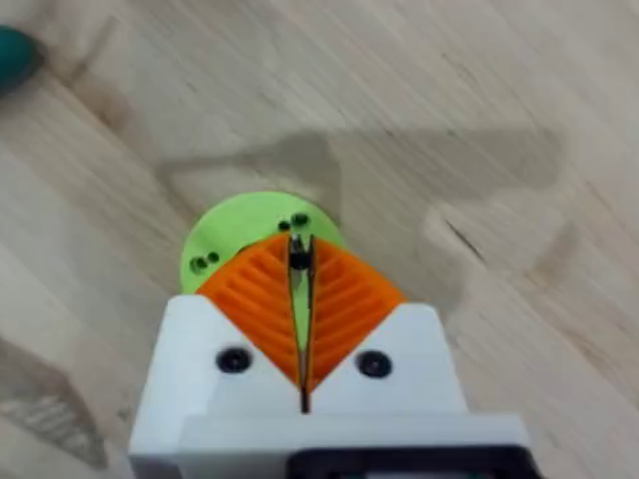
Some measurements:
From where this photo was taken, how far away is pixel (69, 103)? Tell me briefly.

252 millimetres or so.

How far off is pixel (318, 362) from whoever took this picture? Tell me briefly.

About 148 millimetres.

Who's farther from the camera here, pixel (446, 445) or pixel (278, 27)? Tell me briefly.

That would be pixel (278, 27).

What distance separates pixel (184, 100) from pixel (318, 362)? Tell me briefly.

It comes to 169 millimetres.

What's the range from the camera to pixel (184, 100)? Tell me briefly.

Approximately 253 millimetres.

Depth to pixel (172, 68), please. Tell me briefly.

I'd estimate 250 millimetres.

What depth does the camera see pixel (152, 234) at? Tell me briefly.

Close to 264 millimetres.

How far do you reckon pixel (69, 103) is from pixel (446, 445)? Tell me briefly.

Around 246 millimetres.

